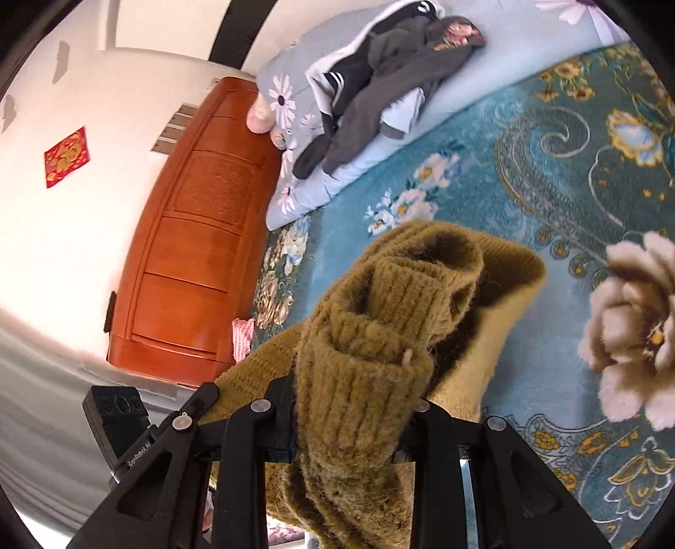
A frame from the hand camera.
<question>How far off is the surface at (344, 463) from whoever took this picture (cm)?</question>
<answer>6.4 centimetres.</answer>
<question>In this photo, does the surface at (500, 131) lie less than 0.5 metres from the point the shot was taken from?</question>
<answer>Yep.</answer>
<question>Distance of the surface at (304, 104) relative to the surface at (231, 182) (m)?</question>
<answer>0.509 metres.</answer>
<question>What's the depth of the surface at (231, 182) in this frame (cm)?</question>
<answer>107.5 centimetres.</answer>
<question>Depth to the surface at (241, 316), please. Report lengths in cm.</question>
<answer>104.7 centimetres.</answer>
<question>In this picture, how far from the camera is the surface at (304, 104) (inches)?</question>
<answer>30.9 inches.</answer>
